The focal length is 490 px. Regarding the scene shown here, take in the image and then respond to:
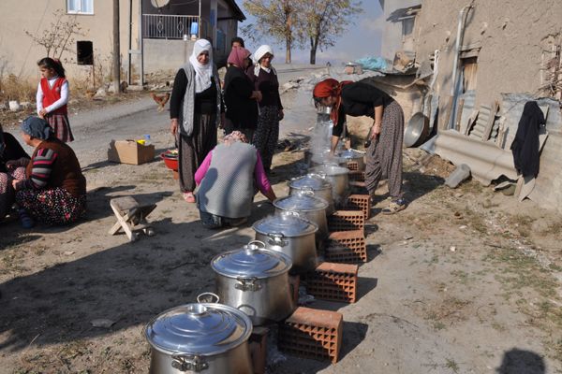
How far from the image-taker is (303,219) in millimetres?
3664

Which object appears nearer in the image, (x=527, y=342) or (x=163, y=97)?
(x=527, y=342)

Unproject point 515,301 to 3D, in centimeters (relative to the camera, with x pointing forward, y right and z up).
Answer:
(358, 171, -84)

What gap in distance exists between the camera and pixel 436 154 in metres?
8.55

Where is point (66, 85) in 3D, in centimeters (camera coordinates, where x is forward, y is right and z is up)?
(629, -276, 130)

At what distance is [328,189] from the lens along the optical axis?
15.3 ft

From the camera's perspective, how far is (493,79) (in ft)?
26.2

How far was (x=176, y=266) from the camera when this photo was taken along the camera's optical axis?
4.02 meters

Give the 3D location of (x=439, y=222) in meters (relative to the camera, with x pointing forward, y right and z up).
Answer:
(5.41, 1.75, -0.40)

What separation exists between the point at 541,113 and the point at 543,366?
3.89 m

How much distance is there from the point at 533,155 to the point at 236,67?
3.72 metres

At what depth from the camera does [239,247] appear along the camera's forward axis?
4.48 m

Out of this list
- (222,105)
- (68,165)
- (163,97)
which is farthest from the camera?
(163,97)

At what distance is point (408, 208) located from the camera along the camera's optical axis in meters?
5.91

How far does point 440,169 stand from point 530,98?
184cm

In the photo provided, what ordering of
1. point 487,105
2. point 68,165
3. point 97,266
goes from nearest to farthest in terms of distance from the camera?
point 97,266 < point 68,165 < point 487,105

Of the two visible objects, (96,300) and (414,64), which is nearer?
(96,300)

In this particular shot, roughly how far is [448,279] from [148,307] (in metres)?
2.35

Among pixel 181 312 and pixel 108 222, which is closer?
pixel 181 312

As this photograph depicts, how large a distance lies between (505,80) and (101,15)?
56.4 ft

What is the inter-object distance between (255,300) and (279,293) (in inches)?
6.2

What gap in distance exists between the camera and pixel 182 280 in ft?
12.4

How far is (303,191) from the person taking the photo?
4.36 metres
